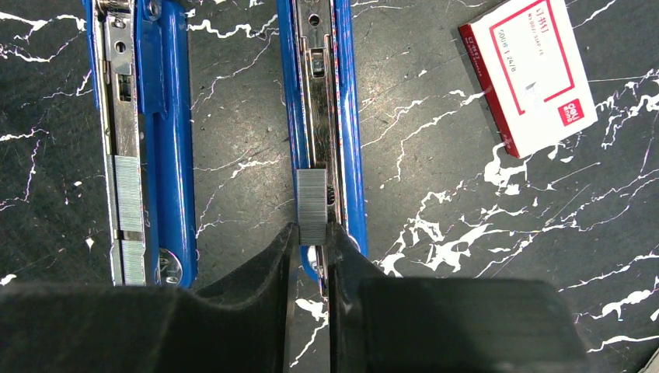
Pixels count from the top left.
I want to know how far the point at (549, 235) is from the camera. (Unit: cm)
19 cm
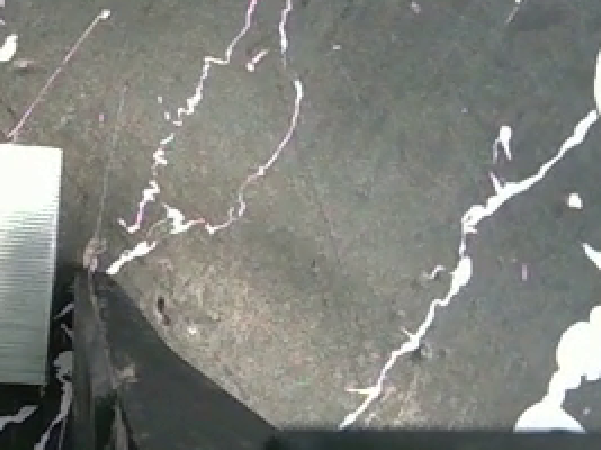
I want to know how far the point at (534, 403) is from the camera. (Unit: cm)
17 cm
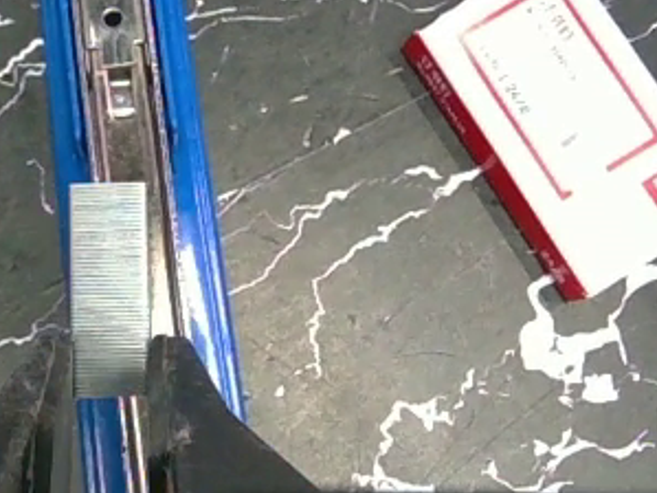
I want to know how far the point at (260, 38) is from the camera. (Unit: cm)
22 cm
